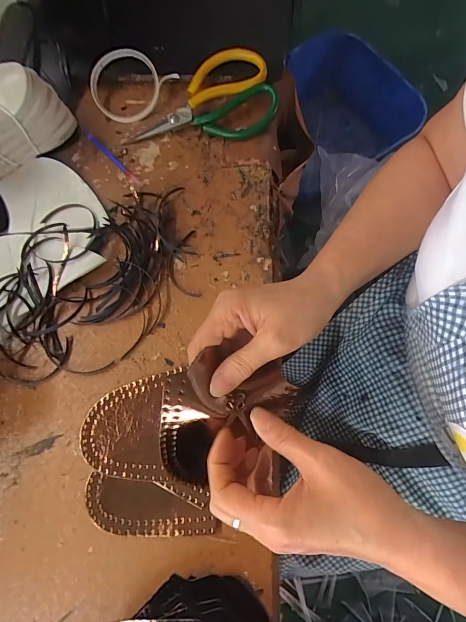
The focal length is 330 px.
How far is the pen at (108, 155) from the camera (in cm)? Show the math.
Opposite edges: (82, 128), (134, 178)
True span across the line of sight ≈ 8.7 cm
Apparent span = √((134 - 82)² + (178 - 128)²) = 72 px
Depth = focal length × true span / apparent span = 330 × 8.7 / 72 = 39.9 cm
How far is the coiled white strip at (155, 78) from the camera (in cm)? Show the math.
Opposite edges: (148, 57), (102, 113)
True span across the line of sight ≈ 9.1 cm
Apparent span = √((148 - 102)² + (113 - 57)²) = 72 px
Depth = focal length × true span / apparent span = 330 × 9.1 / 72 = 41.7 cm
